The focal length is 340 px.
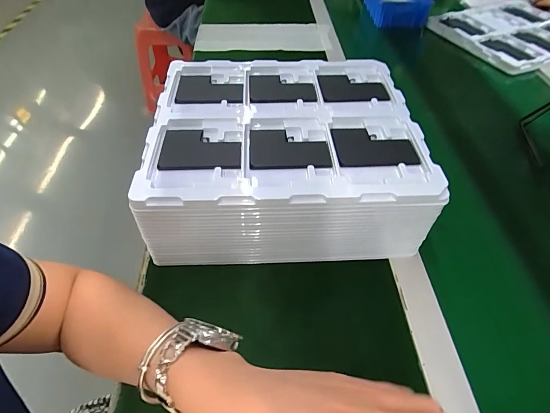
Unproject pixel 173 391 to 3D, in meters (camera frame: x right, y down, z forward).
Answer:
(-0.066, 0.121, 0.224)

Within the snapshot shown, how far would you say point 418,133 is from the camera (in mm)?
405

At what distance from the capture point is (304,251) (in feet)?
1.32

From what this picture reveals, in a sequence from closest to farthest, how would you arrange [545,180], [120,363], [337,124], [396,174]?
[120,363], [396,174], [337,124], [545,180]

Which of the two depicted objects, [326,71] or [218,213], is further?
[326,71]

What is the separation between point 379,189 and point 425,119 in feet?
2.76

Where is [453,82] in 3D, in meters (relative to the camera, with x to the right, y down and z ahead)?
(0.463, -0.321, 0.892)

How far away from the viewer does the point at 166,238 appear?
37.1 centimetres

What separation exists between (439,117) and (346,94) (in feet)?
2.15

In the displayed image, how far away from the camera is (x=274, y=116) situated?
17.19 inches

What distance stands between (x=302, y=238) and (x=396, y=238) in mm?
108

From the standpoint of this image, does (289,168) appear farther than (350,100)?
No

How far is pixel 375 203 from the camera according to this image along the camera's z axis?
1.134 ft

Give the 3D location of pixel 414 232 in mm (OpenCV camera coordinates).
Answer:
(156, 29, 384)

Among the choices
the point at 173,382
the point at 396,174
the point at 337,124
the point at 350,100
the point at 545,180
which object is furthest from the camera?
the point at 545,180

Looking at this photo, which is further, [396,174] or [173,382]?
[396,174]

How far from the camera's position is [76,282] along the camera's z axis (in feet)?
1.06

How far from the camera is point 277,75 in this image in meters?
0.50

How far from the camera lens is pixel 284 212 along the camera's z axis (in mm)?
348

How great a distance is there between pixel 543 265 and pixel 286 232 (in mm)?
492

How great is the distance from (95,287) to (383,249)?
1.017 feet

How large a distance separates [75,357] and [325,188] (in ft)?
0.92

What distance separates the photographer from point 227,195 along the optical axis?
0.34 meters
